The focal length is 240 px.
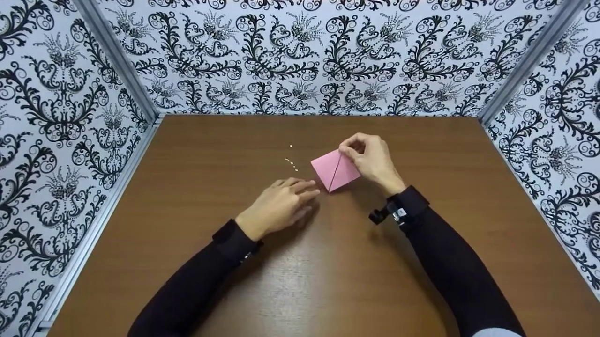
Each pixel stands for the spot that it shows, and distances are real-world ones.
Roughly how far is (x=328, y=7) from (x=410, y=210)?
0.520 meters

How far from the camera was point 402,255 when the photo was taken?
1.845 ft

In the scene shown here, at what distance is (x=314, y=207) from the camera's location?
2.073 ft

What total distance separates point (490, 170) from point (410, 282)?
0.440 m

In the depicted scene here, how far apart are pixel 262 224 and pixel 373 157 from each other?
10.67 inches

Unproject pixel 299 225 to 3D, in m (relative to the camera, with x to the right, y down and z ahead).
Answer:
(0.002, 0.146, 0.608)

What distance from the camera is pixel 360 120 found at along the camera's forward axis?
0.878 m

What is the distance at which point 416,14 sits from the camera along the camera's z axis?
2.056ft

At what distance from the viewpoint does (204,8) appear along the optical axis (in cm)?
62.5

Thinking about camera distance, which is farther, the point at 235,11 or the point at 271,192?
the point at 235,11

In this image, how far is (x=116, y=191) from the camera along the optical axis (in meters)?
0.724

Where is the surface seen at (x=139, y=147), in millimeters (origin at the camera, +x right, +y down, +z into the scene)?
(-542, -64, 833)

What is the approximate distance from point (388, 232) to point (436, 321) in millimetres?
190

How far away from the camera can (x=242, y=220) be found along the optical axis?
0.476 metres

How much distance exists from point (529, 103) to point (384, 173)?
59.7cm

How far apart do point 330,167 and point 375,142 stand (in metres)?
0.137

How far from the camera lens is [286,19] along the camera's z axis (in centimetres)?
63.6

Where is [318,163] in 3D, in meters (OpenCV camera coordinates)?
(0.051, -0.006, 0.627)

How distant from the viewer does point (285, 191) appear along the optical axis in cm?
51.2
